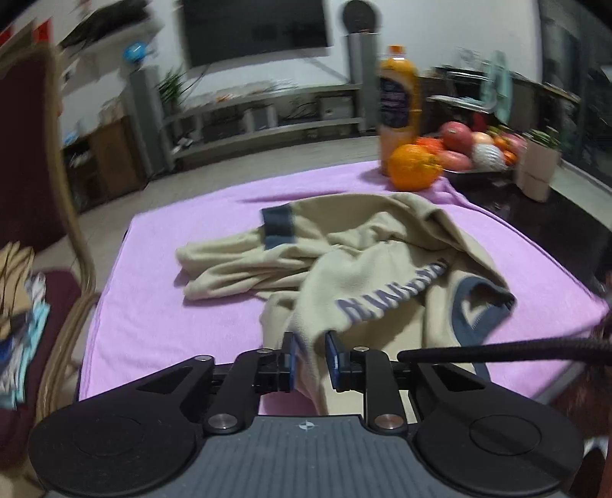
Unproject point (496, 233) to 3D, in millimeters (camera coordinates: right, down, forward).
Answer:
(316, -65, 402)

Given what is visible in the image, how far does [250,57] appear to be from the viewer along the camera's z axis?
6.213 feet

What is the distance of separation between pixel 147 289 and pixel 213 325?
0.148 meters

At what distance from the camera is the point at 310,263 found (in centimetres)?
33.0

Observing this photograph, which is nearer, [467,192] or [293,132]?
[467,192]

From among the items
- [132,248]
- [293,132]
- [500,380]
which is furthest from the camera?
[293,132]

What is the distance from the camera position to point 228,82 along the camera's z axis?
1.989 metres

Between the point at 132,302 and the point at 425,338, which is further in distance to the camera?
the point at 132,302

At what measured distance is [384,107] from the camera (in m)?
0.515

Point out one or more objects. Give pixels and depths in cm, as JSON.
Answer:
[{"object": "matt pink terry towel", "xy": [172, 276], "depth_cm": 39.1}, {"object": "purple cloth", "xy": [161, 307], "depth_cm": 34.3}]

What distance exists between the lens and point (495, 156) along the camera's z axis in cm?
52.0

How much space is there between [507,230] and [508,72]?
182.0 cm

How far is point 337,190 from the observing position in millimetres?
541

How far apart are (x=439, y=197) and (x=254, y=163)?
1.806m

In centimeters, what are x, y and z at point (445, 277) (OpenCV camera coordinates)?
(16.3, 0.6, 31.2)

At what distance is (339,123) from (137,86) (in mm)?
1768

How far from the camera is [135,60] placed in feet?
5.011

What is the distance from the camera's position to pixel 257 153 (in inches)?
88.08
